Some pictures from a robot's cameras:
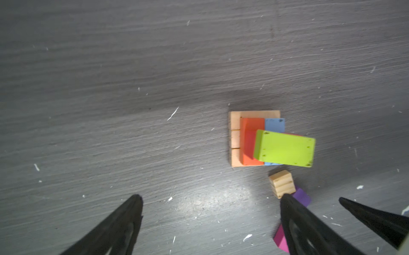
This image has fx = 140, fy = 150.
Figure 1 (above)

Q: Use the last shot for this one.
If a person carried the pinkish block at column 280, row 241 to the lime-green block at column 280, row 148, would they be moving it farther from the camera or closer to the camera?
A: closer
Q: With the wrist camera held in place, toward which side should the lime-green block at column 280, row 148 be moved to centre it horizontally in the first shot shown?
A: left
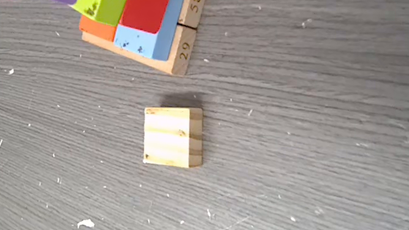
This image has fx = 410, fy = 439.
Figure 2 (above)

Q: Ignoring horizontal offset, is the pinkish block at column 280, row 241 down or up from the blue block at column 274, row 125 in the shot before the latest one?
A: down
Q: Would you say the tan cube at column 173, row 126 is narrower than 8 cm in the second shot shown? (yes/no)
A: Yes
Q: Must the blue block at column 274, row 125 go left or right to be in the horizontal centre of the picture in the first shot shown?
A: left
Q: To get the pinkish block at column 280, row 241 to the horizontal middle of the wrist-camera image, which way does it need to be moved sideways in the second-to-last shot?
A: left
